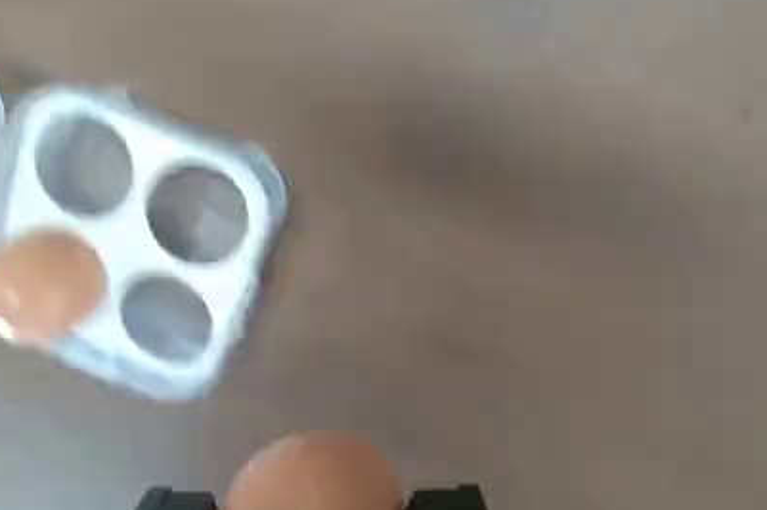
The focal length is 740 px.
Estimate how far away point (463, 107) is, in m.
0.275
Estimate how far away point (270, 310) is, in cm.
31.4
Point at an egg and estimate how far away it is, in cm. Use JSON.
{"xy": [43, 281], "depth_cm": 26.9}
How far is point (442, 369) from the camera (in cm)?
31.0
